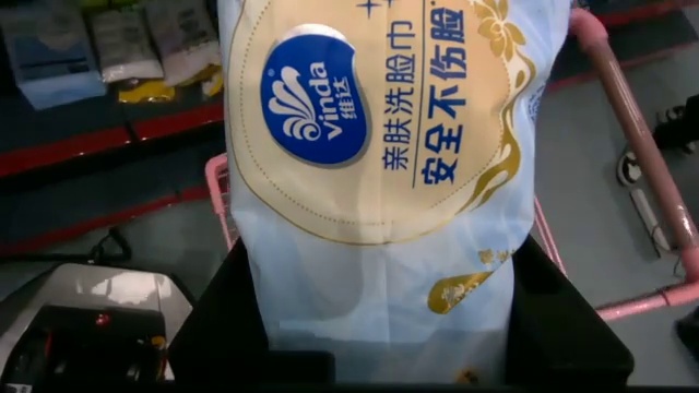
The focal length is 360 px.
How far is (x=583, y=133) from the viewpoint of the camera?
1592 millimetres

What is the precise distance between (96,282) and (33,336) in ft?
0.502

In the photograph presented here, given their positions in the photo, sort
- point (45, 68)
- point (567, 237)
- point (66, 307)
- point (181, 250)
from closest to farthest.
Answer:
point (45, 68), point (66, 307), point (181, 250), point (567, 237)

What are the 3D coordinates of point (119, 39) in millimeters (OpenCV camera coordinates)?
(-432, -310, 678)

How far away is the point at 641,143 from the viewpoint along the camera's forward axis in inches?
19.34

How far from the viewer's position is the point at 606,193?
5.210 ft

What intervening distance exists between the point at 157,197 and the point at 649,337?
6.466ft

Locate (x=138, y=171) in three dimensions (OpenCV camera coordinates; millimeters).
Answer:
(-611, -87, 1052)

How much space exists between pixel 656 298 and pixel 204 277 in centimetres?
111.9

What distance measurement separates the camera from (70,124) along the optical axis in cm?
66.6

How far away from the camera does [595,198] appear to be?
1566 millimetres

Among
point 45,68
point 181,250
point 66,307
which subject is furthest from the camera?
point 181,250

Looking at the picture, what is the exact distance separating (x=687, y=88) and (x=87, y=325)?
2.670 m

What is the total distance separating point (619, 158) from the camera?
5.346 feet

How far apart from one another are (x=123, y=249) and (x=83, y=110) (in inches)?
22.28

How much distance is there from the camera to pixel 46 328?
2.670ft

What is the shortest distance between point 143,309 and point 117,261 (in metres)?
0.284

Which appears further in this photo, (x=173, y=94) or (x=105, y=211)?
(x=105, y=211)

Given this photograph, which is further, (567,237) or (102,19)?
(567,237)

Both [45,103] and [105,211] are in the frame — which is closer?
[45,103]

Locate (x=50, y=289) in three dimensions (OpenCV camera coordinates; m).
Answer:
(-0.706, 0.211, 0.858)

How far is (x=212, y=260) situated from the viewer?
3.855 feet

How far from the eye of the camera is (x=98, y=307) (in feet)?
2.847
